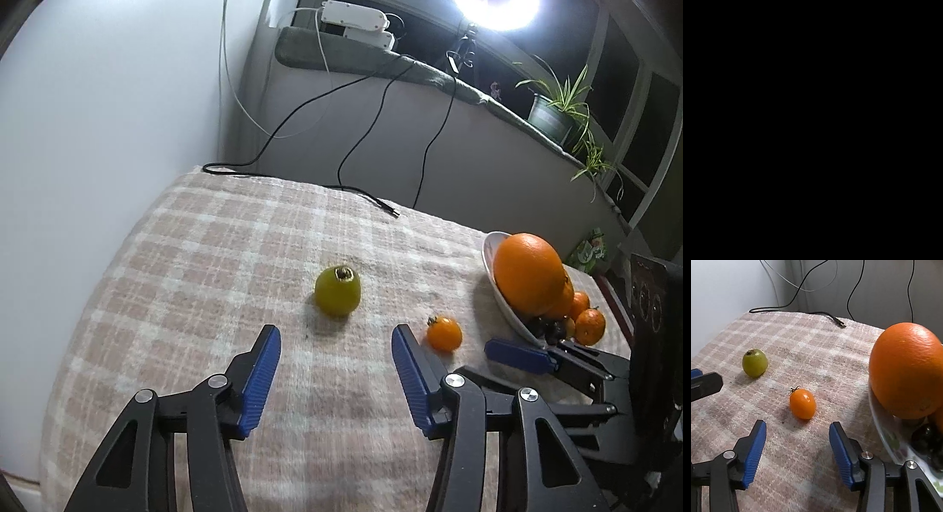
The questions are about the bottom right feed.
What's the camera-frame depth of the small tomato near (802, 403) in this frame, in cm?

14.2

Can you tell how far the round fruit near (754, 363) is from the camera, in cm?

18.5

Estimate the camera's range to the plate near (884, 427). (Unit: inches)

3.9

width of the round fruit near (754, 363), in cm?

3.3

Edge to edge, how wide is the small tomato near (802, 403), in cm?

2.5

